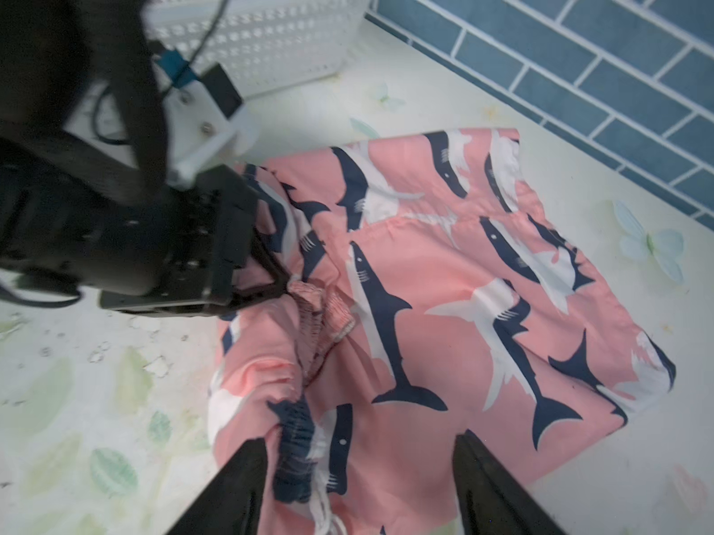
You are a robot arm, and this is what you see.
Estimate depth: point [77, 278]. I need it in inches.
Answer:
4.5
Estimate depth: point [406, 467]. I need it in inches.
Answer:
8.0
Estimate depth: point [399, 495]. I need it in inches.
Answer:
7.7
Estimate depth: point [142, 27]. I need it in inches.
Answer:
2.7
Estimate depth: point [642, 343]. I need it in inches.
Answer:
11.4
Estimate depth: point [246, 386]. I need it in inches.
Answer:
5.9
Checking: how far is point [551, 224] from my camera right now in inches?
Answer:
14.0
